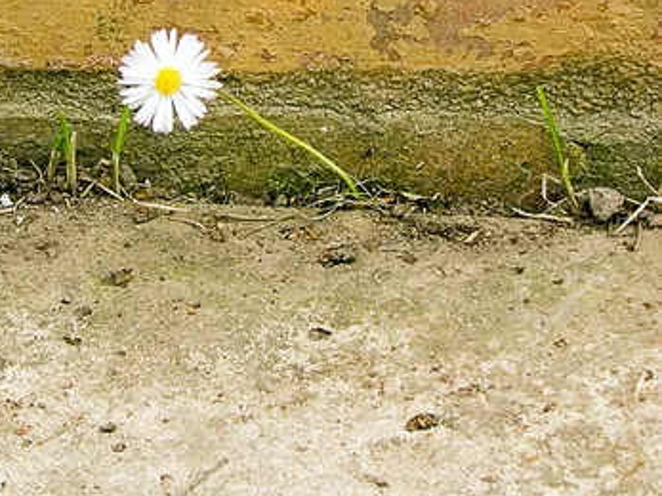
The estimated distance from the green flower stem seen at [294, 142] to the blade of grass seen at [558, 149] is 7.2 cm.
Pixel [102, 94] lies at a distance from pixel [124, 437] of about 12.7 cm.
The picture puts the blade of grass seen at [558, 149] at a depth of 56.0 cm.
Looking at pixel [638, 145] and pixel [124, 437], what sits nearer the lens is pixel [124, 437].
